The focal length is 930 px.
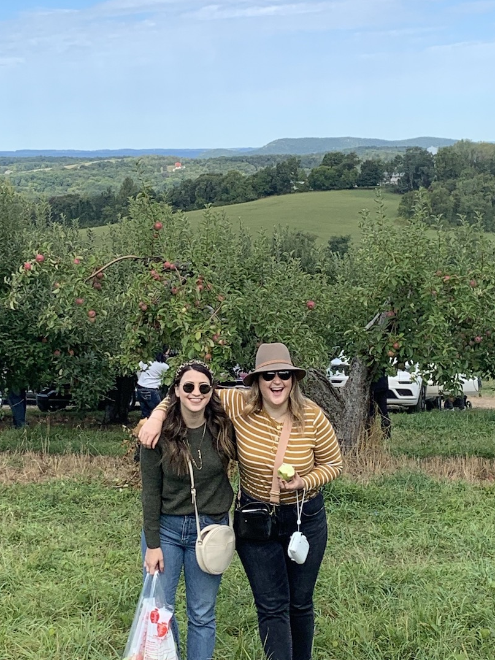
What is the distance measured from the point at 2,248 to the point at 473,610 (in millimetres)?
10769

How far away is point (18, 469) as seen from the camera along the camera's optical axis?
41.9 ft

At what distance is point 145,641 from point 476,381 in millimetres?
23906

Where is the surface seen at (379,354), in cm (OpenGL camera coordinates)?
(193, -35, -1367)

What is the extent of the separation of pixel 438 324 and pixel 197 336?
423 centimetres

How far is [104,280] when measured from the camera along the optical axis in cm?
1230

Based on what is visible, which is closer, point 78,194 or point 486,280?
point 486,280

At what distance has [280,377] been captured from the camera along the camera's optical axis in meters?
4.91

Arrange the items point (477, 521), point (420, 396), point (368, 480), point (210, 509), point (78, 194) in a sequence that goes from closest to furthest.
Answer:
point (210, 509)
point (477, 521)
point (368, 480)
point (420, 396)
point (78, 194)

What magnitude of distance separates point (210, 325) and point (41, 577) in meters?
3.98

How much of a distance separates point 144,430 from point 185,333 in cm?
570

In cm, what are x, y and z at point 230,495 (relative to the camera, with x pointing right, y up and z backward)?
(-9, -88, -499)

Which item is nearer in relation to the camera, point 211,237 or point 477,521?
point 477,521

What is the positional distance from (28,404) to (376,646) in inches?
980

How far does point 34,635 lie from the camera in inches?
223

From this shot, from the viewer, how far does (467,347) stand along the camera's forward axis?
48.5 feet

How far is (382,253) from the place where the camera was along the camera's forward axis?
44.3ft

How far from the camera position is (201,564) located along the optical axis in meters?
4.82

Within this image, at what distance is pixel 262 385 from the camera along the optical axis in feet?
16.2

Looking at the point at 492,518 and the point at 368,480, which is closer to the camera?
the point at 492,518

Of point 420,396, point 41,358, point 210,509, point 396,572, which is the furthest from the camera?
point 420,396

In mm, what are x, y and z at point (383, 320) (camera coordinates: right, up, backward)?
(2022, 143, -13954)

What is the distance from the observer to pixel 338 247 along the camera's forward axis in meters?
59.9
